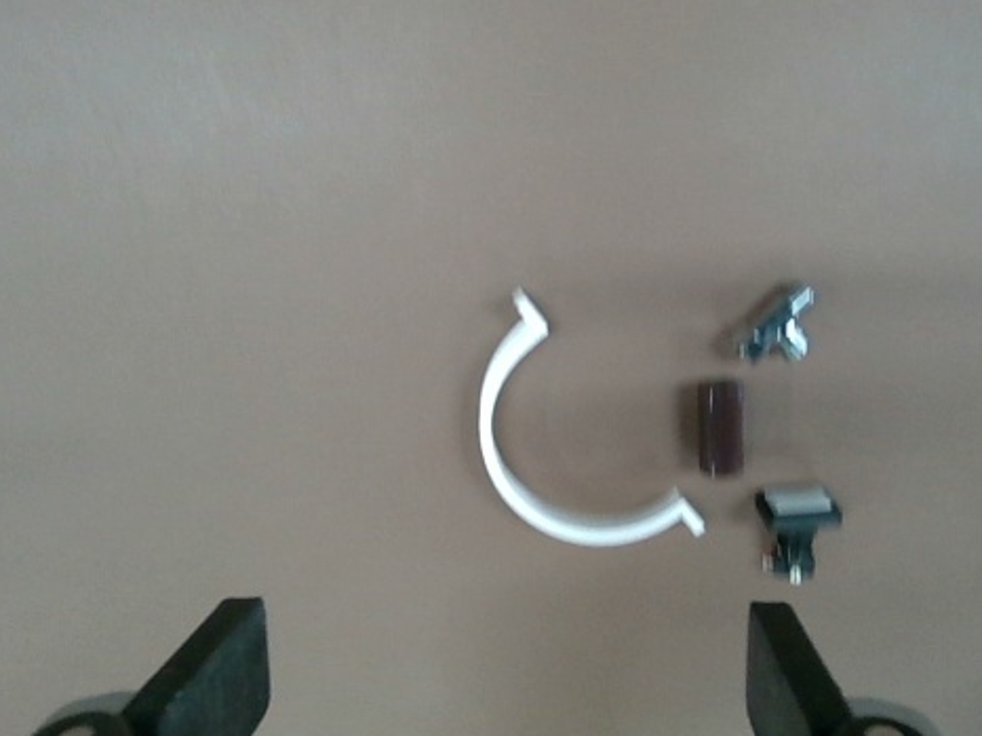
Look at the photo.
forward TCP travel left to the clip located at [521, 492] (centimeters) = 37
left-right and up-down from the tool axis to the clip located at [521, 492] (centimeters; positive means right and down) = (-2, 7)
